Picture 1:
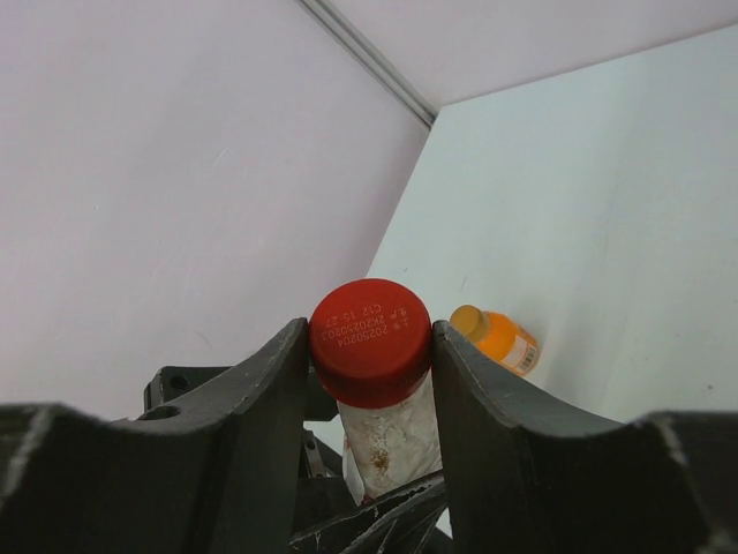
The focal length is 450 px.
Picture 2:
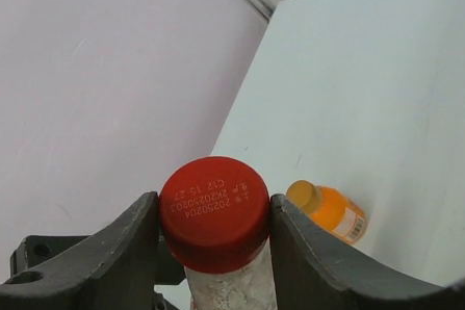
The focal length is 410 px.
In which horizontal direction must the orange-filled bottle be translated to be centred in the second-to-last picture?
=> left
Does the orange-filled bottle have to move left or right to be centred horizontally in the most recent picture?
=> left
